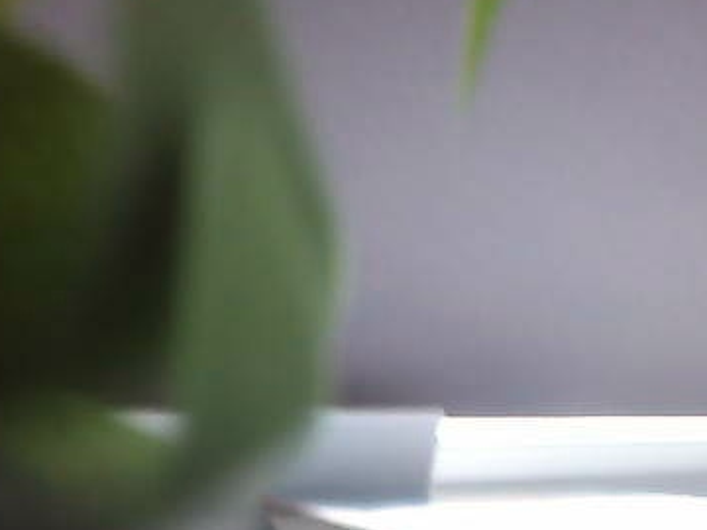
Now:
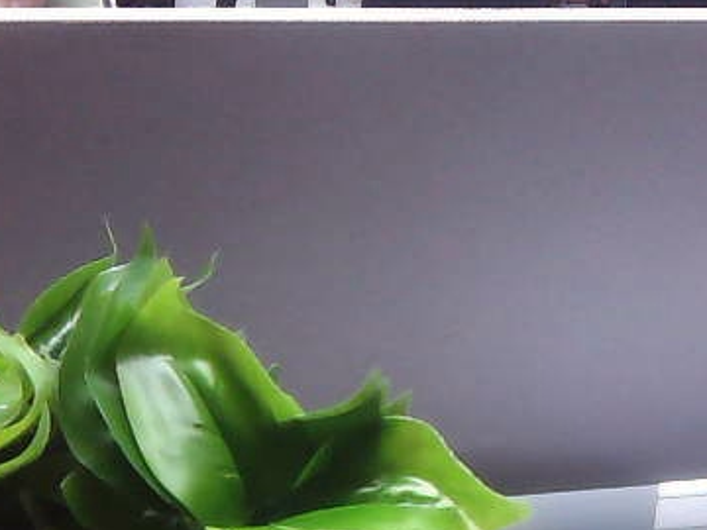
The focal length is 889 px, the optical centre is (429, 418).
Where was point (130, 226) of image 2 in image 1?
out of view
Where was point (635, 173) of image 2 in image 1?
out of view
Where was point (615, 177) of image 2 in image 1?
out of view
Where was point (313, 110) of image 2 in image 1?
out of view
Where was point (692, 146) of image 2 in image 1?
out of view
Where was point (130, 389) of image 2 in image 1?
out of view
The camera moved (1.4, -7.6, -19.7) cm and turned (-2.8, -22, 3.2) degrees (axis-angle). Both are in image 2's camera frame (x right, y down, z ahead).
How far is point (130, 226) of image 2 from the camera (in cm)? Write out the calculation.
Same point in image 1: out of view, so can't triangulate
Depth by eye ≈ 44.6 cm
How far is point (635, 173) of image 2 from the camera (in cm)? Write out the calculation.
Same point in image 1: out of view, so can't triangulate
Depth by eye ≈ 49.5 cm
